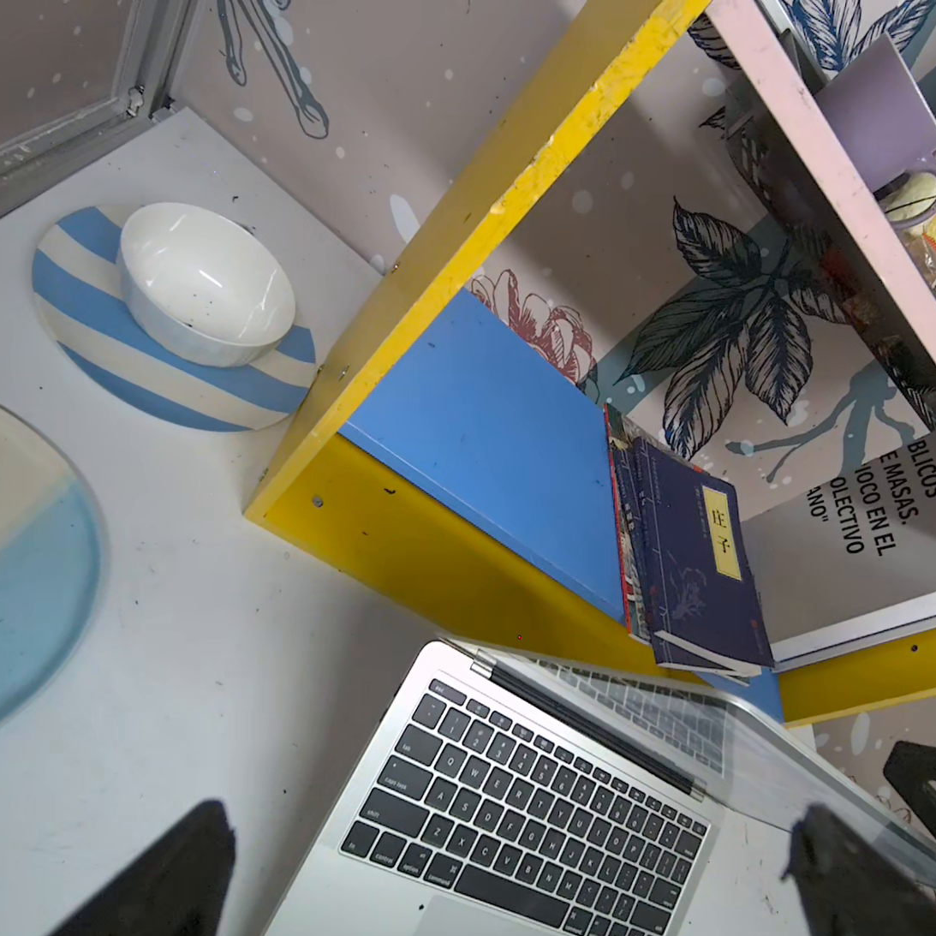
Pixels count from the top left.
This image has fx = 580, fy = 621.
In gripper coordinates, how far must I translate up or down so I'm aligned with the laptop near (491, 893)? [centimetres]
Down 27.8 centimetres
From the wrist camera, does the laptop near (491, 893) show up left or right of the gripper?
Left
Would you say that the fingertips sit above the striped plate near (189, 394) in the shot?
No
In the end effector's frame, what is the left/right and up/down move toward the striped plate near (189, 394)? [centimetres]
Left 25.1 centimetres, then down 4.3 centimetres
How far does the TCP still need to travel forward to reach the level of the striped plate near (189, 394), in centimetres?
36.8 centimetres
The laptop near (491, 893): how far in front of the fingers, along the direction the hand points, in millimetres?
156 millimetres
